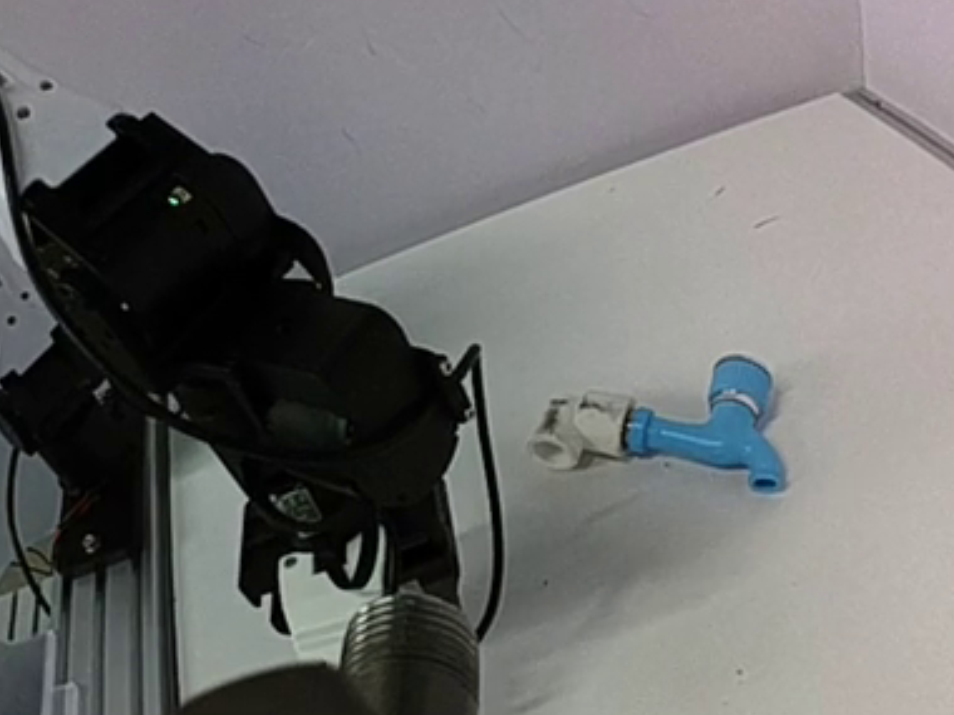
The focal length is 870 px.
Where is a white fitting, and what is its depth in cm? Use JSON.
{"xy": [583, 425], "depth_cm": 51.1}
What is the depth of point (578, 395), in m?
0.571
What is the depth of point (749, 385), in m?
0.486
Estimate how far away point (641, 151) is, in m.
0.770
